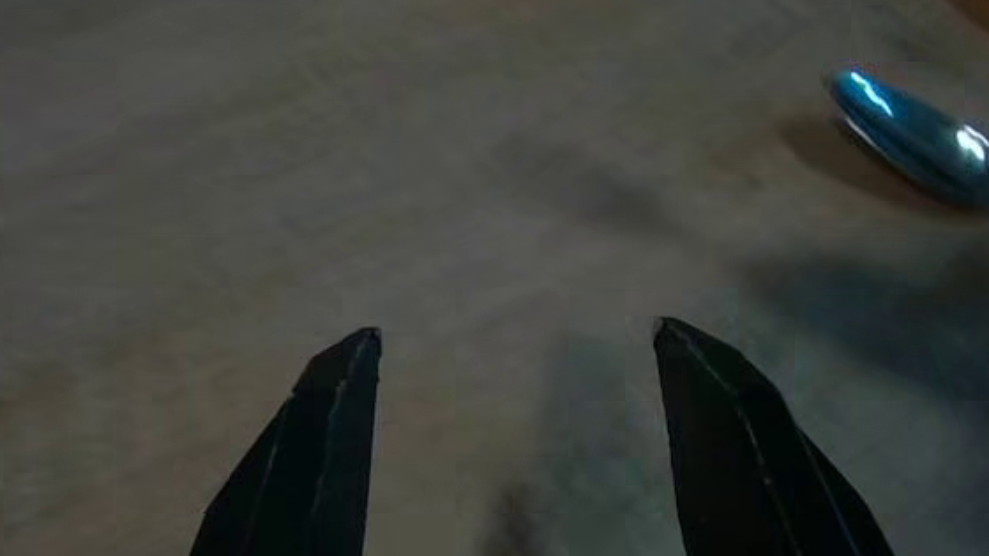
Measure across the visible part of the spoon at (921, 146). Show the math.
Physical span: about 2.3 cm
Edge pixels: (906, 178), (940, 110)
Apparent span = sqrt((940 - 906)^2 + (178 - 110)^2) = 76 px
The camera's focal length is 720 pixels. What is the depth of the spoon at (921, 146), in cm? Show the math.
Depth = focal length * physical span / apparent span = 720 * 2.3 / 76 = 21.8 cm
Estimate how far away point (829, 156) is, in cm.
23.6
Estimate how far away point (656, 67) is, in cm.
26.6
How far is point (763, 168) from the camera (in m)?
0.23
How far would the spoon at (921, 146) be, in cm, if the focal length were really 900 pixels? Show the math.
Depth = focal length * physical span / apparent span = 900 * 2.3 / 76 = 27.2 cm
